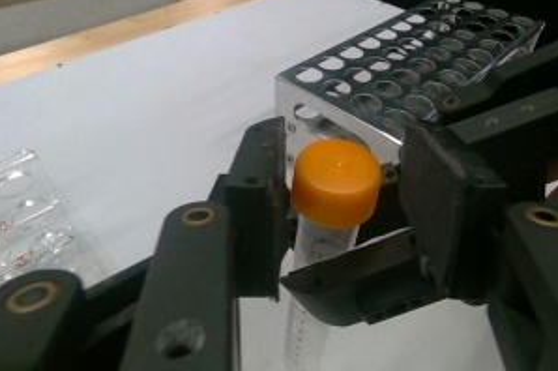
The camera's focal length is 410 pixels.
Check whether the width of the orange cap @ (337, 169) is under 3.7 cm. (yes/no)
Yes.

